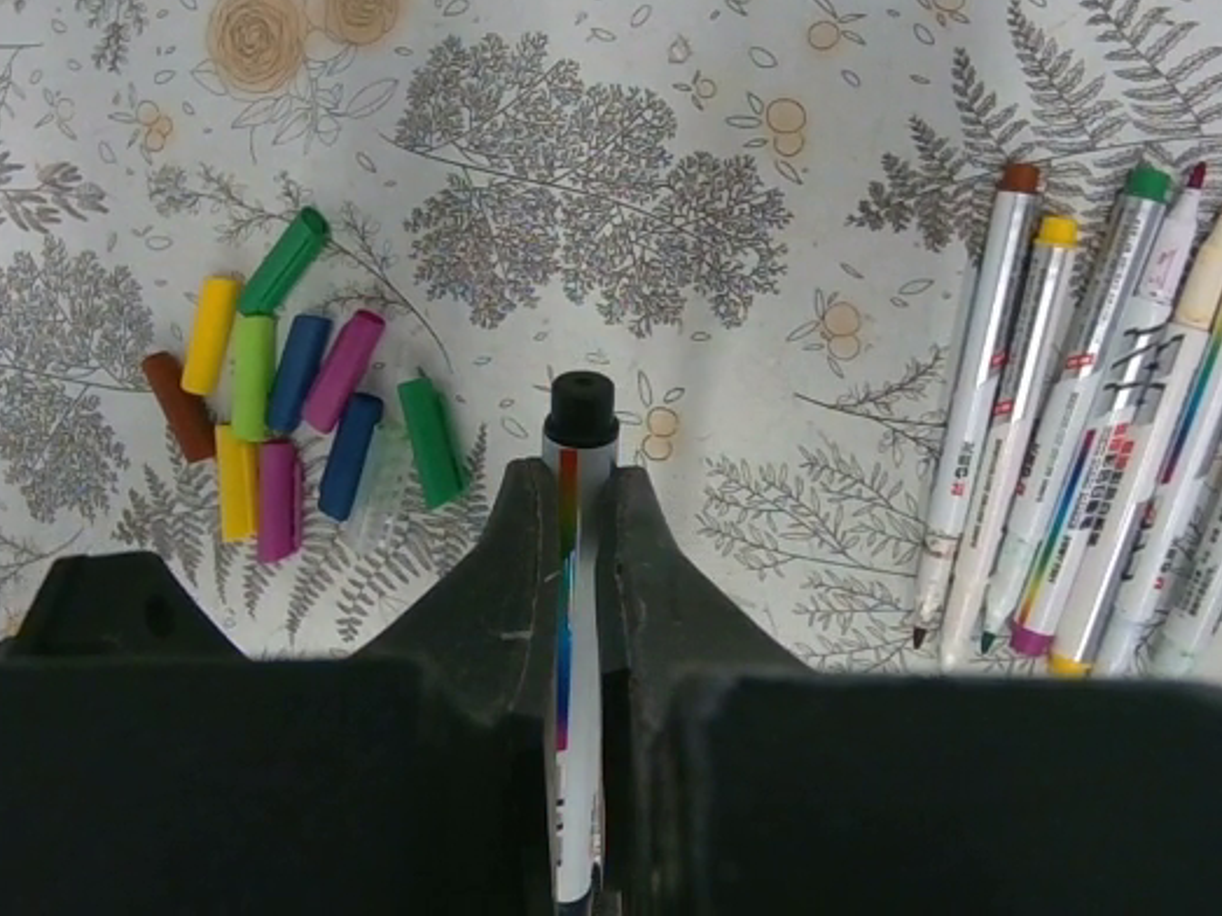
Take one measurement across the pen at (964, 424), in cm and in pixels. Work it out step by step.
Actual size ~ 13.4 cm
Opposite edges: (916, 646), (1022, 164)
Apparent size = sqrt((1022 - 916)**2 + (646 - 164)**2) = 494 px
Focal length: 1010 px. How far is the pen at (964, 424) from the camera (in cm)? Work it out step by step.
Distance = focal length * actual size / apparent size = 1010 * 13.4 / 494 = 27.4 cm
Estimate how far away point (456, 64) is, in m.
0.32
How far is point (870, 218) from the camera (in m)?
0.28
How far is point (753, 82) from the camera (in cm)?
28.8
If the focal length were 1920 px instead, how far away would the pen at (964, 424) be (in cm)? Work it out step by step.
Distance = focal length * actual size / apparent size = 1920 * 13.4 / 494 = 52.1 cm
